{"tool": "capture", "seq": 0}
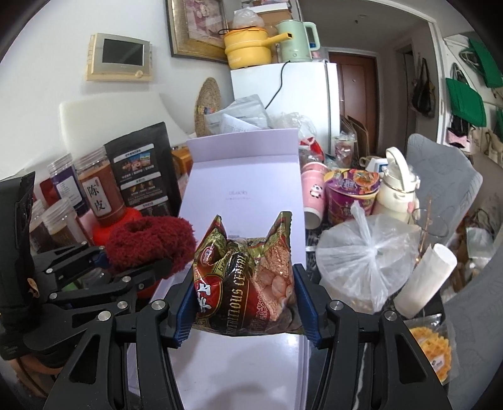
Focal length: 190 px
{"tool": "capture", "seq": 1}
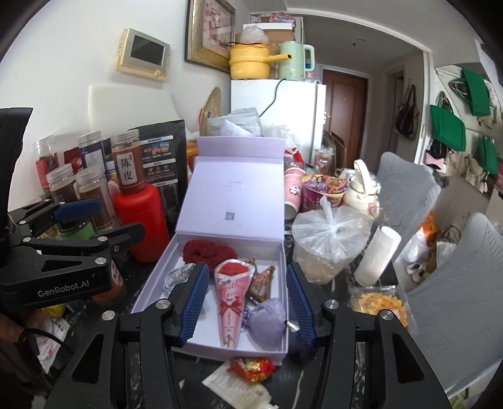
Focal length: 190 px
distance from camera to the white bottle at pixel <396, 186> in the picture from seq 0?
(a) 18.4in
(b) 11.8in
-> (b) 11.8in
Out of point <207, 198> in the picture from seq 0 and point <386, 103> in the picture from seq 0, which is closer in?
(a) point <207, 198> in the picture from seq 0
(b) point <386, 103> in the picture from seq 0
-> (a) point <207, 198> in the picture from seq 0
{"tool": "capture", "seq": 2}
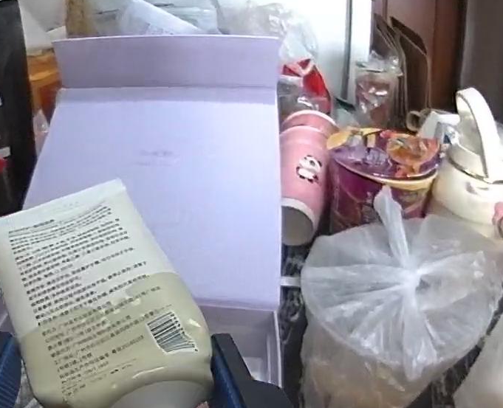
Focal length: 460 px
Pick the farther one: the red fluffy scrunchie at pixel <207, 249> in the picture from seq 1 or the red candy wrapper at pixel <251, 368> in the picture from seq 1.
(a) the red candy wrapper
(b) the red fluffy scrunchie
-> (b) the red fluffy scrunchie
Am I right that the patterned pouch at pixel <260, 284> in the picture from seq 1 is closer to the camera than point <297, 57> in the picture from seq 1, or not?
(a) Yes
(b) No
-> (a) Yes
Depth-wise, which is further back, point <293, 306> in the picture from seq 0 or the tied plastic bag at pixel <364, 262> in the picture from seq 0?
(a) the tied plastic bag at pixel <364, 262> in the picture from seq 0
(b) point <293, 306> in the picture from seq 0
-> (a) the tied plastic bag at pixel <364, 262> in the picture from seq 0
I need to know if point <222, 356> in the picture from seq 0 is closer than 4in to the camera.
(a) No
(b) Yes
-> (a) No
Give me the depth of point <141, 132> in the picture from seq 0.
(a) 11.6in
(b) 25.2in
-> (a) 11.6in
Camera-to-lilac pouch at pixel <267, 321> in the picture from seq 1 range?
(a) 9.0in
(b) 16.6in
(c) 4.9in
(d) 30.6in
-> (a) 9.0in
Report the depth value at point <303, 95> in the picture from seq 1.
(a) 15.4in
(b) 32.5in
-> (b) 32.5in
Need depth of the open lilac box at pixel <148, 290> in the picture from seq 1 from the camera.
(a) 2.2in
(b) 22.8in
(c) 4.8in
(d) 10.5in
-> (d) 10.5in
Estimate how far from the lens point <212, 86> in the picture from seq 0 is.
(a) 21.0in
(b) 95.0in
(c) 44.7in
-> (a) 21.0in
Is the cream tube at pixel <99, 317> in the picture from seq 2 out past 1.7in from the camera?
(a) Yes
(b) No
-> (a) Yes
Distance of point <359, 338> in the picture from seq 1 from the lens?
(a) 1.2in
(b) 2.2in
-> (b) 2.2in
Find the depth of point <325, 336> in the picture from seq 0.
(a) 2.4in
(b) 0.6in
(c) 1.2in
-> (a) 2.4in
